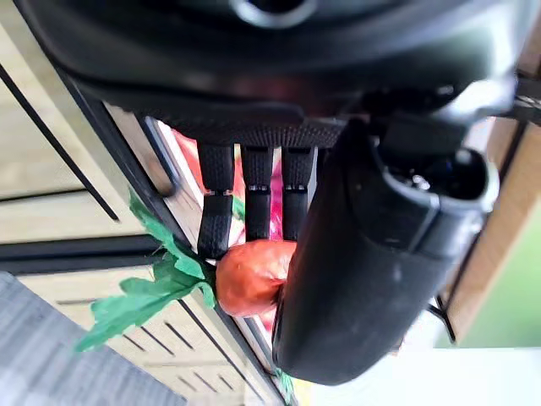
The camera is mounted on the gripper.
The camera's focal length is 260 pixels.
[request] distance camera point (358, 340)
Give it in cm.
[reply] 7.0
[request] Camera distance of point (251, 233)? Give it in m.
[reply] 0.165
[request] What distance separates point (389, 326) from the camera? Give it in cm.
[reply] 6.5
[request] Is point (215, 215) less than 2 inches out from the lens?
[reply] No
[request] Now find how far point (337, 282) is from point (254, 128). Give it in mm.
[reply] 54
